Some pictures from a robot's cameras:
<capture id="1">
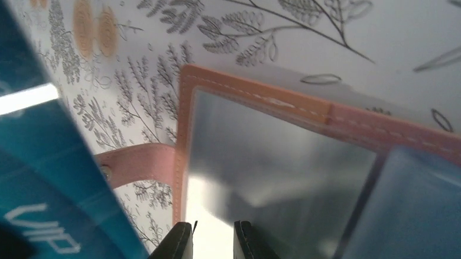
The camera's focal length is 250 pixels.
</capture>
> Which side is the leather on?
left
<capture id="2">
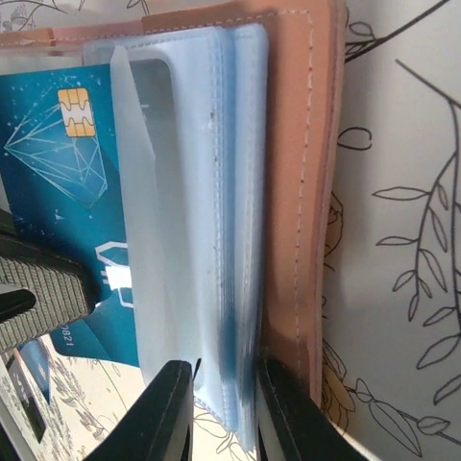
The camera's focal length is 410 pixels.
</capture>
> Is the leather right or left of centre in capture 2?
right
